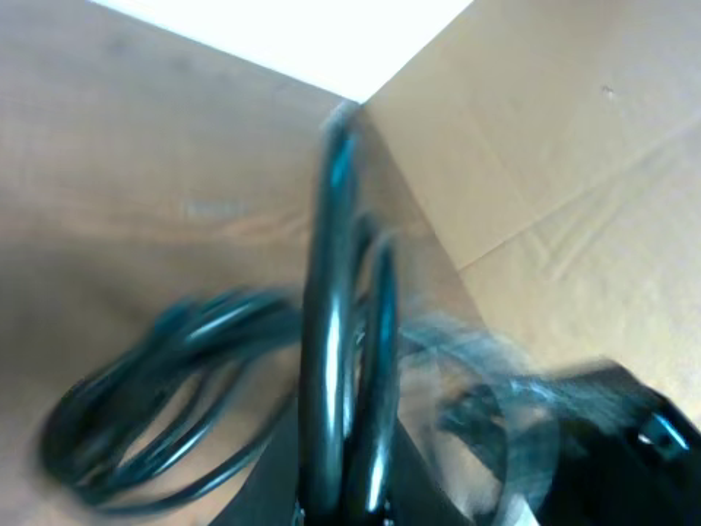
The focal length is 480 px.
Q: I'd like the distance from the camera to the surface at [50, 501]. Report lengths in cm.
A: 27.9 centimeters
Q: How far back from the lens is the surface at [581, 323] in cm?
A: 76.3 centimeters
Q: What distance separates the surface at [32, 101] from the camera in cm?
A: 41.8 centimeters
